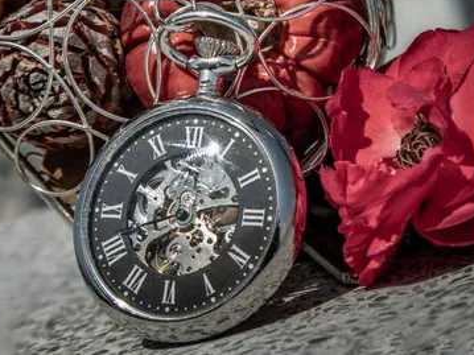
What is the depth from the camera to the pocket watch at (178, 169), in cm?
30.0
